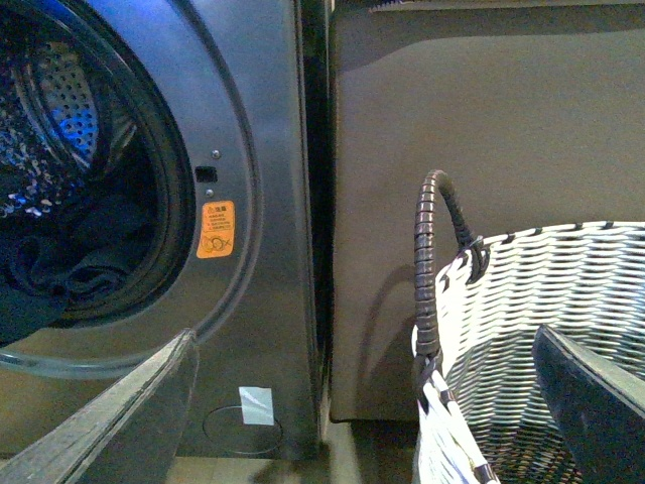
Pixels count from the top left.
Suppose you drive the end effector forward by 20 in. Would you still come up short of the clothes at (71, 266)?
1. Yes 2. No
Answer: 2.
What is the lateral distance, with direction, from the gripper tips to the clothes at (71, 266)?
1. right 11.3 in 2. left 11.3 in
Answer: 2.
How far forward must the end effector still travel before its fingertips draw even with the washing machine at (253, 202)?
1. 22.6 in 2. 10.5 in
Answer: 2.
Left or right: where is the washing machine at (253, 202) relative to the jaws?
1. right 2. left
Answer: 2.
